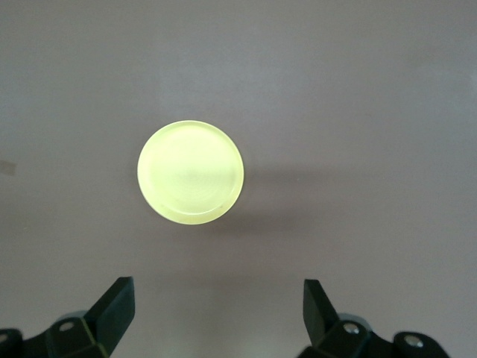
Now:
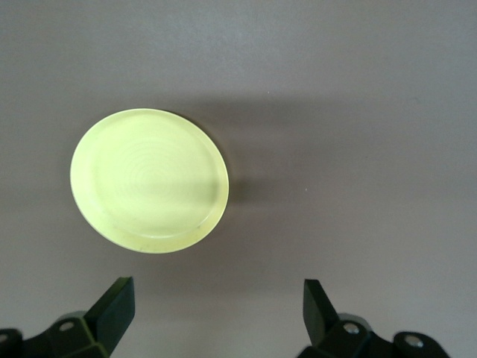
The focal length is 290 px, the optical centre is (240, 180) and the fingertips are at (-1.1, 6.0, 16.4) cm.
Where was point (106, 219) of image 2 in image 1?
[157, 199]
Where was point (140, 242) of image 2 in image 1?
[179, 217]
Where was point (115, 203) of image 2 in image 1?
[164, 187]
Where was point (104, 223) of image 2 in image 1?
[156, 201]
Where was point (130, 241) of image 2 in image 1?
[172, 215]
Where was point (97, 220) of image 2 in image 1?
[151, 198]
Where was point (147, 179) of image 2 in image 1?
[188, 171]
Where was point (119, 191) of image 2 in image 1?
[168, 179]
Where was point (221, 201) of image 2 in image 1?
[237, 188]
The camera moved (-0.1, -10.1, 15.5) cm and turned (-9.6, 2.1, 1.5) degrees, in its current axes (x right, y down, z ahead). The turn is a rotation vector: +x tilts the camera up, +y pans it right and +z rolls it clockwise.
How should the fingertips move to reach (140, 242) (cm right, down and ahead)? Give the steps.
In image 1: (179, 217)
Lens distortion: small
Without the rotation = (179, 217) rotated by (9.6, -2.1, -1.5) degrees = (169, 170)
Parallax in y = 170 - 242 = -72 px
Pixels from centre = 170 - 180 = -10 px
Depth = (focal length · move down - pixels from centre · move ahead) / parallax = (290 · (-10.1) - (-10) · 15.5) / (-72) = (-2929 - (-155)) / (-72) = -2774 / (-72) = 38.5 cm
Right of the camera ≈ -13.4 cm
Down from the camera ≈ 8.4 cm
From the fingertips = (right, down, depth) - fingertips = (-13.4, 8.4, 38.5) - (-1.1, 6.0, 16.4) = (-12.3, 2.4, 22.1) cm
Between the fingers? no
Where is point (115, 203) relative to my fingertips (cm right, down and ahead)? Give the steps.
In image 1: (164, 187)
Lens distortion: small
Without the rotation = (164, 187) rotated by (9.6, -2.1, -1.5) degrees = (151, 140)
Parallax in y = 140 - 203 = -63 px
Pixels from centre = 140 - 180 = -40 px
Depth = (focal length · move down - pixels from centre · move ahead) / parallax = (290 · (-10.1) - (-40) · 15.5) / (-63) = (-2929 - (-620)) / (-63) = -2309 / (-63) = 36.7 cm
Right of the camera ≈ -16.0 cm
Down from the camera ≈ 2.9 cm
From the fingertips = (right, down, depth) - fingertips = (-16.0, 2.9, 36.7) - (-1.1, 6.0, 16.4) = (-14.9, -3.1, 20.3) cm
Between the fingers? no
